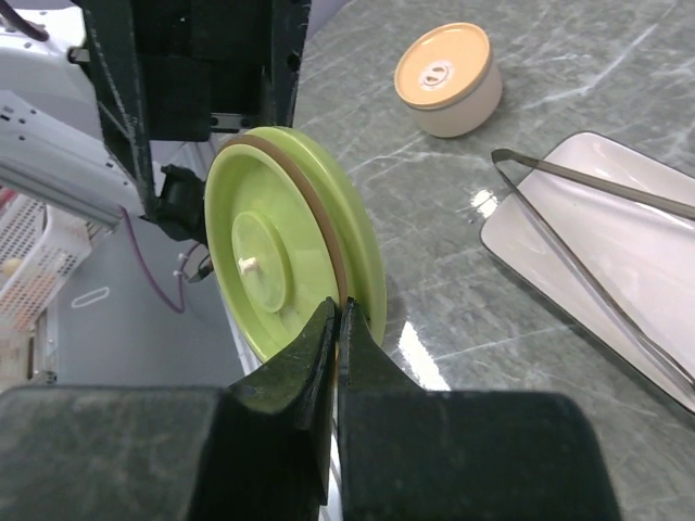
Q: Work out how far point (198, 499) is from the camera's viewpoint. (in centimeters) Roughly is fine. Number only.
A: 3
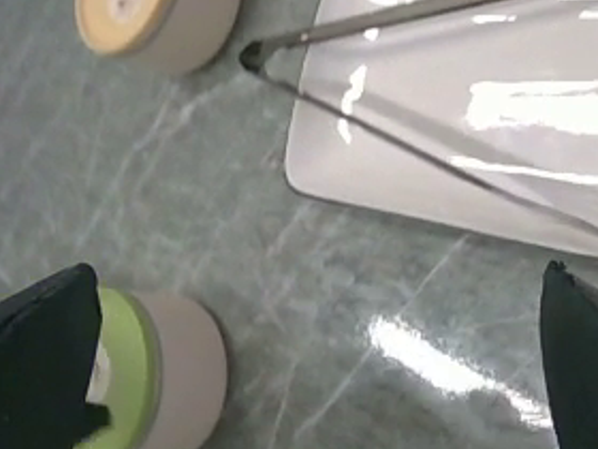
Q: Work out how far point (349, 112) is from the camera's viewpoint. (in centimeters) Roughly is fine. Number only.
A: 50
